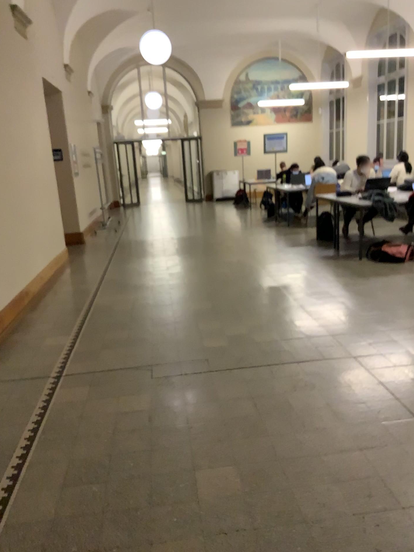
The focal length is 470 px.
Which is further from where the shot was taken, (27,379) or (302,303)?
(302,303)

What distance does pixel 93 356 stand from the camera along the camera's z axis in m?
3.49

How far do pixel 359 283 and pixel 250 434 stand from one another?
2.75 m

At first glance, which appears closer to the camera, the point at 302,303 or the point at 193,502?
the point at 193,502

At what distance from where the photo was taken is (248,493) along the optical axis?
1.98 metres

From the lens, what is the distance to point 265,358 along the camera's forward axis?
324cm

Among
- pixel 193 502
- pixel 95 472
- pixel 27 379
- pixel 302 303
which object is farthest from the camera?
pixel 302 303

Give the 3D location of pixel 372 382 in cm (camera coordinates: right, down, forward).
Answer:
(99, 63, 280)

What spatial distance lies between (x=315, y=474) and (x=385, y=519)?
0.34 metres

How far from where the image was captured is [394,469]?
6.74 feet

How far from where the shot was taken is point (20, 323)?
435 cm

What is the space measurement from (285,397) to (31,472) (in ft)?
4.56

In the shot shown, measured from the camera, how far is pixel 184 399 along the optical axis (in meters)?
2.78

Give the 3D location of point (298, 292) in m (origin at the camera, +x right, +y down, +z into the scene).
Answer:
(0.89, 0.16, 4.57)

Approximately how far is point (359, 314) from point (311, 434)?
5.82 ft

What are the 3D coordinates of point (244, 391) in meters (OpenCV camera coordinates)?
(0.22, 0.69, 2.83)

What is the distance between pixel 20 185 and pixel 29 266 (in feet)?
2.78

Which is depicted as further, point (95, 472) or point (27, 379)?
point (27, 379)

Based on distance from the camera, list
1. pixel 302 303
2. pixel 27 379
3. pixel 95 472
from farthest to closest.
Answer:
pixel 302 303 → pixel 27 379 → pixel 95 472

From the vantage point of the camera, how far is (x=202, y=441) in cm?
236

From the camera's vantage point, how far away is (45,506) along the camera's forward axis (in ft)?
6.55

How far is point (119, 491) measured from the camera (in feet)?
6.72

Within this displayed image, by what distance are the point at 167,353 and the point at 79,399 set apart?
30.4 inches
